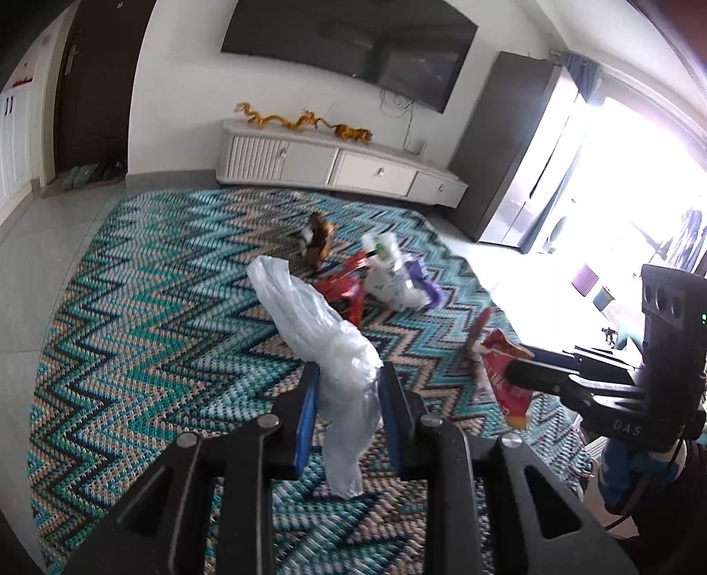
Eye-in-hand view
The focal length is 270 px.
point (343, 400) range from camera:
106 mm
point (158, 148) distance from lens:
1091 mm
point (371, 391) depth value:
110 mm
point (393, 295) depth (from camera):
290 mm
